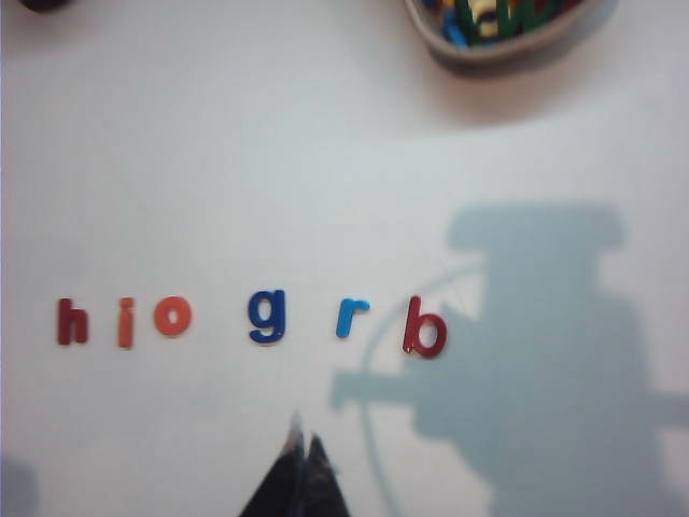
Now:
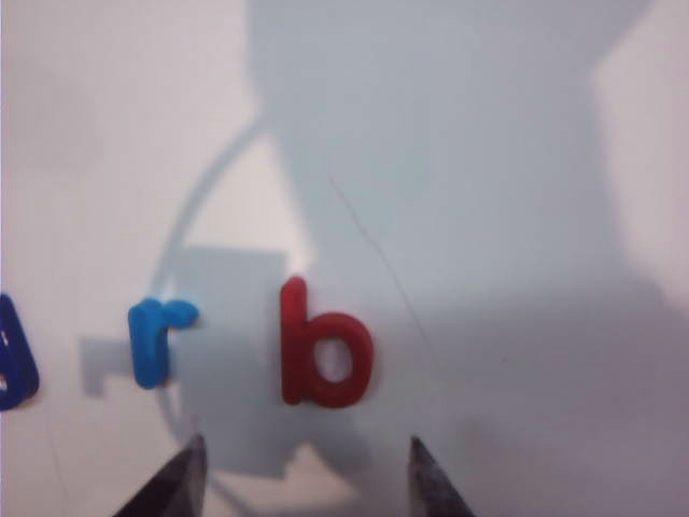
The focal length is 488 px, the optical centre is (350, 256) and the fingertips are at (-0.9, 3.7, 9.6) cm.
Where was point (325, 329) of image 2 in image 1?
[427, 320]
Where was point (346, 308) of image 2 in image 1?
[436, 313]
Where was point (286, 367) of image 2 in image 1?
[406, 334]
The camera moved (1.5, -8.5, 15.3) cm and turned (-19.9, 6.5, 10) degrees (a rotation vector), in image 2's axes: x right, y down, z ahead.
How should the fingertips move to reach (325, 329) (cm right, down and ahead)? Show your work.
In image 1: (427, 320)
Lens distortion: small
Without the rotation = (427, 320) rotated by (19.9, -6.5, -10) degrees = (367, 140)
Parallax in y = 140 - 329 = -189 px
Pixels from centre = 140 - 256 = -116 px
Depth = (focal length * move down - pixels from centre * move ahead) / parallax = (488 * (-8.5) - (-116) * 15.3) / (-189) = (-4148 - (-1774.8)) / (-189) = -2373.2 / (-189) = 12.6 cm
Right of the camera = (x - centre x) * depth / focal length = (325 - 350) * 12.6 / 488 = -0.6 cm
Down from the camera = (y - centre y) * depth / focal length = (329 - 256) * 12.6 / 488 = 1.9 cm
From the fingertips = (right, down, depth) - fingertips = (-0.6, 1.9, 12.6) - (-0.9, 3.7, 9.6) = (0.3, -1.8, 3.0) cm
Between the fingers? no
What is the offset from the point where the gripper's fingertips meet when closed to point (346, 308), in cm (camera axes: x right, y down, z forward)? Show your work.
In image 1: (436, 313)
Lens distortion: small
Without the rotation = (436, 313) rotated by (19.9, -6.5, -10) degrees = (375, 131)
Parallax in y = 131 - 308 = -177 px
Pixels from centre = 131 - 256 = -125 px
Depth = (focal length * move down - pixels from centre * move ahead) / parallax = (488 * (-8.5) - (-125) * 15.3) / (-177) = (-4148 - (-1912.5)) / (-177) = -2235.5 / (-177) = 12.6 cm
Right of the camera = (x - centre x) * depth / focal length = (346 - 350) * 12.6 / 488 = -0.1 cm
Down from the camera = (y - centre y) * depth / focal length = (308 - 256) * 12.6 / 488 = 1.3 cm
From the fingertips = (right, down, depth) - fingertips = (-0.1, 1.3, 12.6) - (-0.9, 3.7, 9.6) = (0.8, -2.4, 3.0) cm
Between the fingers? no
